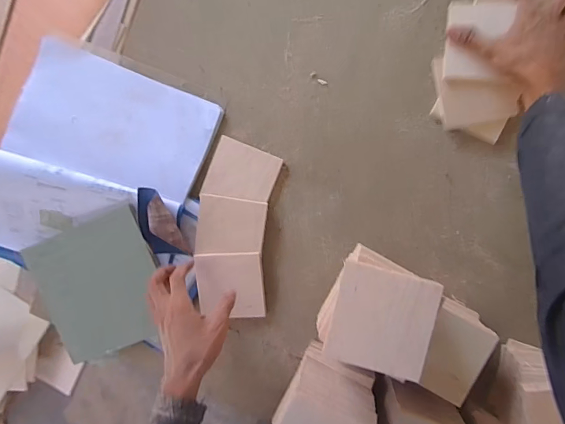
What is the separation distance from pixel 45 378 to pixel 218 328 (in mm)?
1398

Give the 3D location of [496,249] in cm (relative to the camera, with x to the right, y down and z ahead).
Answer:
(31.4, 5.5, 51.9)

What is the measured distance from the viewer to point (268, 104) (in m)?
0.574

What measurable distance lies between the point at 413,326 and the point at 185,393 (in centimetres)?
27.5

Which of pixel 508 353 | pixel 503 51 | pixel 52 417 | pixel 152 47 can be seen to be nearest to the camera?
pixel 503 51

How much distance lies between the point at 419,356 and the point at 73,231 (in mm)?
546

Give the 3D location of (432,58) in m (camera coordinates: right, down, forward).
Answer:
(0.216, -0.220, 0.519)

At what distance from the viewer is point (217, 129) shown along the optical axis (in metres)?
0.586

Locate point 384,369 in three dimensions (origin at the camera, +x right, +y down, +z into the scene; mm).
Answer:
(105, 160, 372)

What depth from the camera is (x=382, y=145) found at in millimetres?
547

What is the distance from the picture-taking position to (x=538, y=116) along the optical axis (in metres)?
0.402

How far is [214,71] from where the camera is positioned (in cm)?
58.8

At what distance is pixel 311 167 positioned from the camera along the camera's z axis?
565 mm

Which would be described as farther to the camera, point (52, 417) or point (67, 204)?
point (52, 417)

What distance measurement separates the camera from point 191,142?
591 mm

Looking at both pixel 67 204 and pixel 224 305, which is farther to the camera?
pixel 67 204

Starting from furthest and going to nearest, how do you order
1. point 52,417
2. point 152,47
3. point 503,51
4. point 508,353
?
1. point 52,417
2. point 152,47
3. point 508,353
4. point 503,51

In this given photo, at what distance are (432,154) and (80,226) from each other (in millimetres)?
554

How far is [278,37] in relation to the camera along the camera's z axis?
56.7cm

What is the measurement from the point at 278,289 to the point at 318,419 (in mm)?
210

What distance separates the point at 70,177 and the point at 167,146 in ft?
0.470

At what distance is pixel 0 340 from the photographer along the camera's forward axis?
5.011 ft
